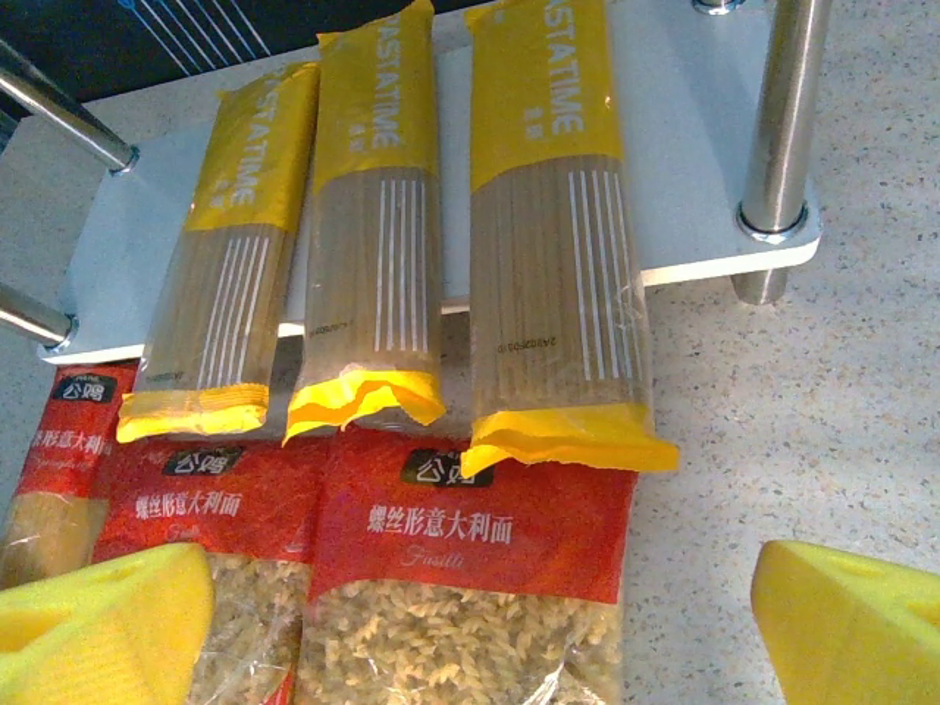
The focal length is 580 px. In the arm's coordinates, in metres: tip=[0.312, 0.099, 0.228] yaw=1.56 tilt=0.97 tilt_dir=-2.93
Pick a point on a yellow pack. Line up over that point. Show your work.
Yellow pack: pixel (376, 91)
Going straight down, the gripper lands at: (615, 622)
Gap right in the image ≈ -0.101 m
Gap up in the image ≈ 0.299 m
Image right, in the arm's axes = (cos(yaw), sin(yaw)) = (cos(1.56), sin(1.56)) = (0.011, 1.000)
Image up, in the arm's axes = (-sin(yaw), cos(yaw)) = (-1.000, 0.011)
Move = gap right × image right + gap up × image up = -0.101 × (0.011, 1.000) + 0.299 × (-1.000, 0.011) = (-0.300, -0.098) m
New position = tip + move = (0.312, 0.099) + (-0.300, -0.098) = (0.012, 0.001) m
Length of the move = √((-0.300)² + (-0.098)²) = 0.316 m
Lined up before moving (within 0.02 m)? 0.316 ≥ 0.02, so no
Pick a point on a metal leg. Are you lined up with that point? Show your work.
Metal leg: pixel (771, 213)
Going straight down, the gripper lands at: (615, 622)
Gap right in the image ≈ 0.093 m
Gap up in the image ≈ 0.158 m
Image right, in the arm's axes = (cos(yaw), sin(yaw)) = (cos(1.56), sin(1.56)) = (0.011, 1.000)
Image up, in the arm's axes = (-sin(yaw), cos(yaw)) = (-1.000, 0.011)
Move = gap right × image right + gap up × image up = 0.093 × (0.011, 1.000) + 0.158 × (-1.000, 0.011) = (-0.157, 0.095) m
New position = tip + move = (0.312, 0.099) + (-0.157, 0.095) = (0.155, 0.194) m
Length of the move = √((-0.157)² + 0.095²) = 0.184 m
Lined up (within 0.02 m)? 0.184 ≥ 0.02, so no
